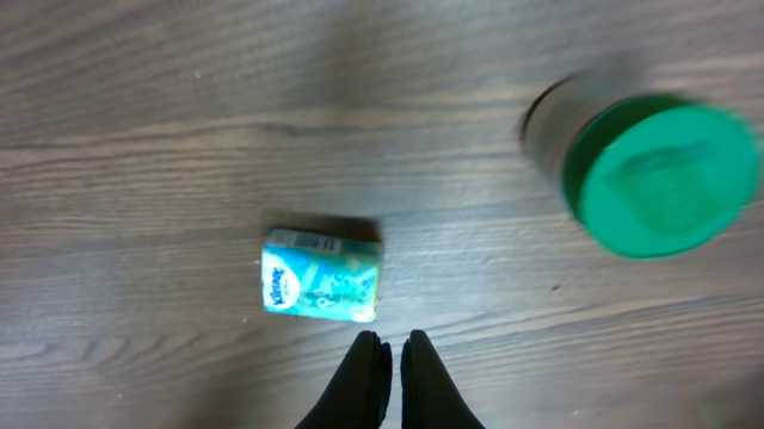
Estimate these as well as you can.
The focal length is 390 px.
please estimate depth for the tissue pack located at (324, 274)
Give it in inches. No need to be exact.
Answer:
10 in or so.
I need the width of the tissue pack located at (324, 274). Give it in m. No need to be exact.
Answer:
It measures about 0.07 m.
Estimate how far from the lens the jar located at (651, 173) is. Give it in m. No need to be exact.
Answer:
The camera is 0.15 m from the jar located at (651, 173).
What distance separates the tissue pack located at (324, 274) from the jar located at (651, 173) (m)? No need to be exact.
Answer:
Just about 0.18 m.
